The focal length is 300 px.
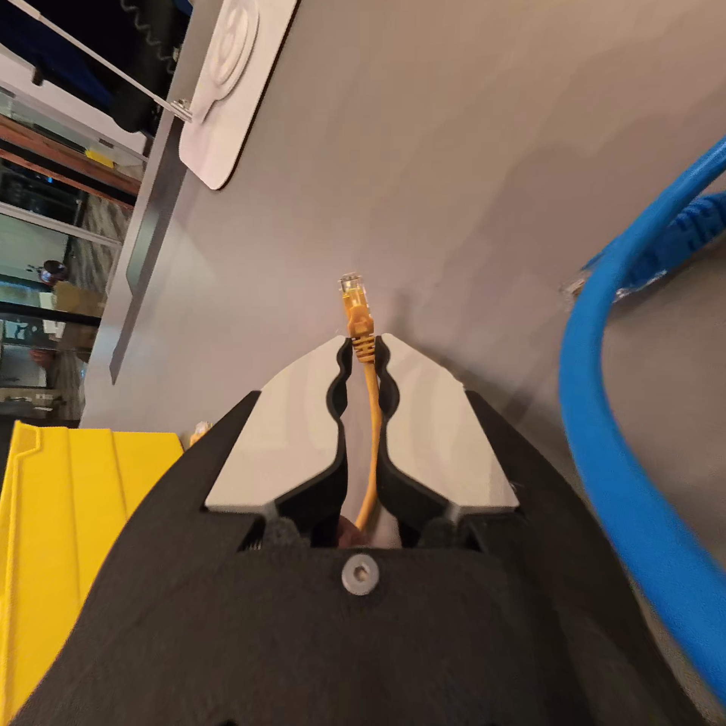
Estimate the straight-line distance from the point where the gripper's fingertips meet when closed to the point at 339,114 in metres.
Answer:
0.152

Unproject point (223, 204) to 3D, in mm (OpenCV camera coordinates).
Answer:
(-128, -146, 281)

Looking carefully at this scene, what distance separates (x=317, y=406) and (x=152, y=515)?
0.043 metres

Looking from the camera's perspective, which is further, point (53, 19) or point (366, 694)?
point (53, 19)

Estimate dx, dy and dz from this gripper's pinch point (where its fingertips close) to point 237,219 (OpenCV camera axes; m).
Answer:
(-0.107, -0.112, 0.117)

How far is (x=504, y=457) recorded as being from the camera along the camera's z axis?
0.073 m

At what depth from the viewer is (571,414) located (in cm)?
4.9

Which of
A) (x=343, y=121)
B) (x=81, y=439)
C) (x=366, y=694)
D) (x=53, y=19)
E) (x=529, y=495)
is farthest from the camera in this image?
(x=53, y=19)

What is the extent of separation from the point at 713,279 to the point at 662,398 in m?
0.035

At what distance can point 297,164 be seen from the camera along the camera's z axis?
0.697 feet

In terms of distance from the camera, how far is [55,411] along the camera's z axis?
4.378 meters

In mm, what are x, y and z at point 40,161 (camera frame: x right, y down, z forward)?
(-1383, -865, 1306)

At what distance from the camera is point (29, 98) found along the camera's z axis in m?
2.420

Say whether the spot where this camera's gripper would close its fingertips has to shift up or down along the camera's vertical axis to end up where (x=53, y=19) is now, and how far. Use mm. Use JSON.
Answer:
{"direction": "up", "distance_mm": 1371}

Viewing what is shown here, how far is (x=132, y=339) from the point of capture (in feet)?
1.373

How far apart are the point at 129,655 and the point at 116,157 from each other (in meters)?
4.719

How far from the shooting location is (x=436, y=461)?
0.236 feet

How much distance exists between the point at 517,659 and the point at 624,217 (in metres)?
0.119

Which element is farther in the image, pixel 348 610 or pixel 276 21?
pixel 276 21

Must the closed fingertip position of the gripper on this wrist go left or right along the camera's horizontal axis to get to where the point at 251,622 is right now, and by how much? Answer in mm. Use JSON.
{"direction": "left", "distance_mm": 16}

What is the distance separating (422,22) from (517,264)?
0.145 m

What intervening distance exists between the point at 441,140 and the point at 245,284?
0.168m

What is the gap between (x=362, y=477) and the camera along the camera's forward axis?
0.150 metres

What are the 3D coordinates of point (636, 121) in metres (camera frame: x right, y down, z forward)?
(0.087, -0.077, 0.097)

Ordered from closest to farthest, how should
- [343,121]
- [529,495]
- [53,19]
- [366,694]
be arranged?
[366,694], [529,495], [343,121], [53,19]

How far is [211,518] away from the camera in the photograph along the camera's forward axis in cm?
6.0

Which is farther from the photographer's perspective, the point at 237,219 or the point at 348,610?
the point at 237,219
